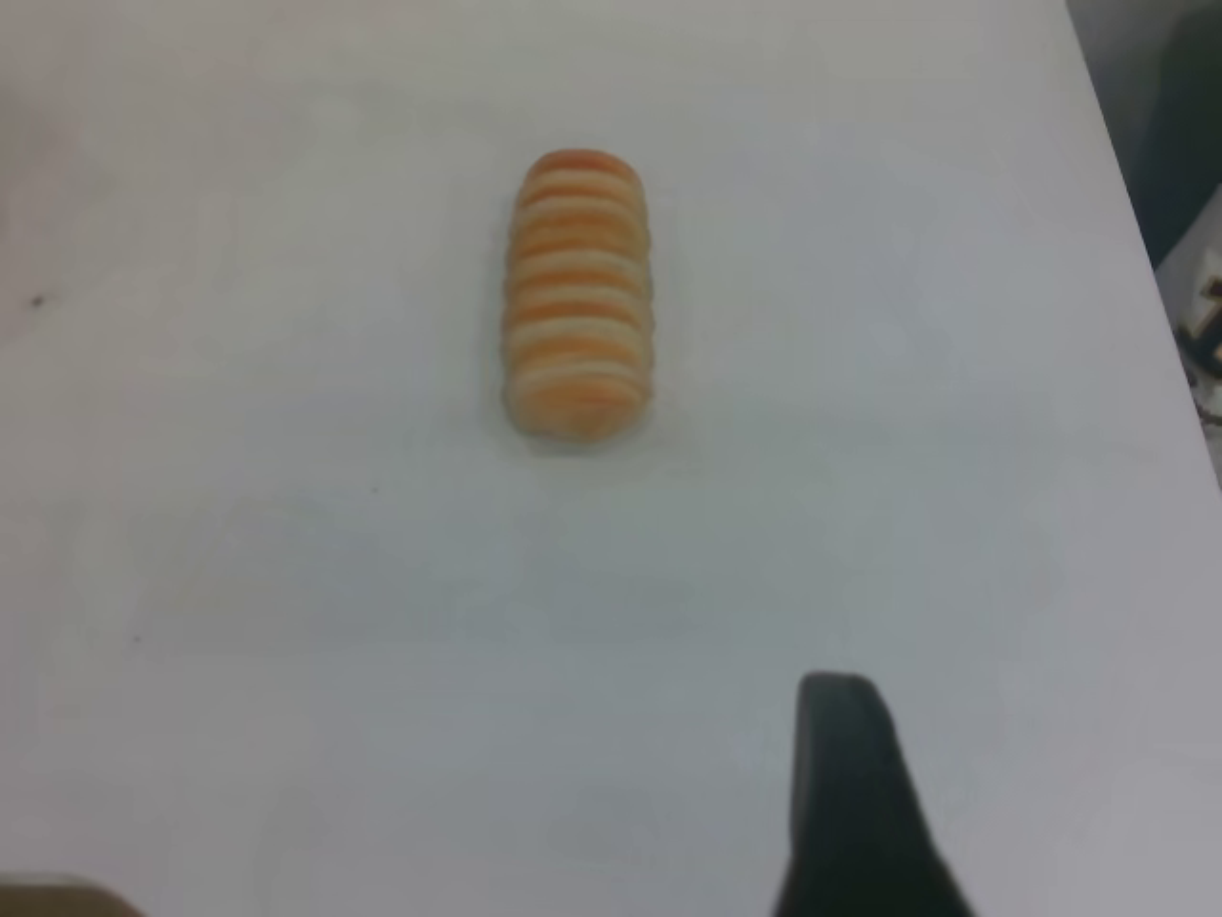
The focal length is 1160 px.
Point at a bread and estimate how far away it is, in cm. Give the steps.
Pixel: (579, 287)
Edge pixels: (506, 296), (652, 296)
Size in pixels = 652 - 506 = 146 px
Physical size ≈ 6.1 cm
Distance from the camera = focal length × physical size / size in pixels = 1160 × 6.1 / 146 = 48.5 cm
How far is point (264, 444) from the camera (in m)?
0.475
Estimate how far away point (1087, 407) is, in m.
0.510
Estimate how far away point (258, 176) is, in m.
0.548
